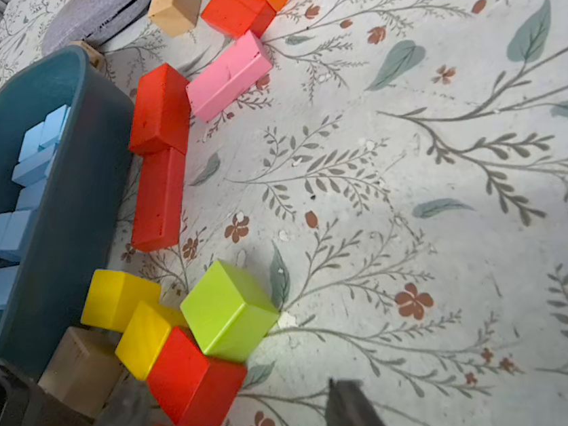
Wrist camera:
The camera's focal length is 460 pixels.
**Which side of the frame, left or right, would you cut away to lose the blue block at (32, 170) while keeping the red cube at (195, 385)?**
Left

**If a person described the red cube at (195, 385) as being to the left of the blue block at (32, 170) here, did they get it right?**
No

**If the red cube at (195, 385) and the blue block at (32, 170) swapped places, would the red cube at (195, 385) end up farther from the camera than it is now?**
Yes

